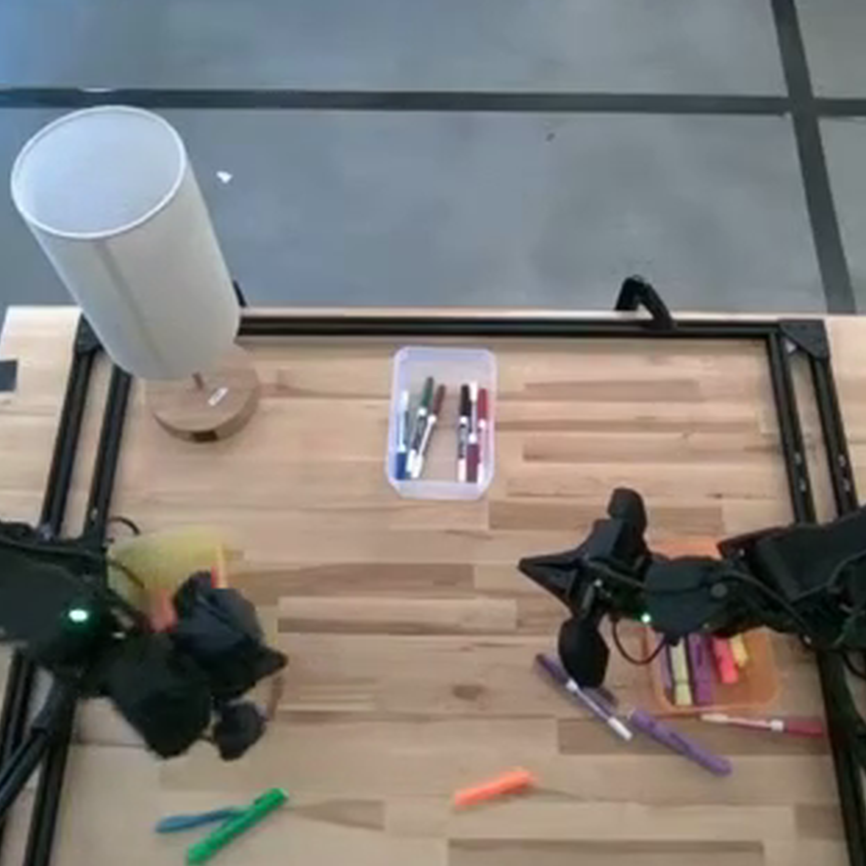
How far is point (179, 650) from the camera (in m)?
0.783
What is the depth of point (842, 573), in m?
0.724
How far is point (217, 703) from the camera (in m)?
0.811
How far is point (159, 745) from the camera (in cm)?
69.8
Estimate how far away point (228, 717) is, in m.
0.786
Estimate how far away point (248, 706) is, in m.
0.788
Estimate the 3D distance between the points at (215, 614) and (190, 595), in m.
0.075
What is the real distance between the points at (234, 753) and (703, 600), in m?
0.426
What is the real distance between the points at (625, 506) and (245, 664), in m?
0.390
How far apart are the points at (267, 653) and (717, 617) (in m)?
0.435
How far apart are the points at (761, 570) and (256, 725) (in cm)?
45.8
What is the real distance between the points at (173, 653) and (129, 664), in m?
0.075
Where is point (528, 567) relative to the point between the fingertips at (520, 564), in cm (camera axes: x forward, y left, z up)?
-1.3, -0.7, -0.1
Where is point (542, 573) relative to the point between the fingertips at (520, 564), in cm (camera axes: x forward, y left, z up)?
-2.5, -1.9, -0.5
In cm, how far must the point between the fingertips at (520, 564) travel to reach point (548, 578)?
4.1
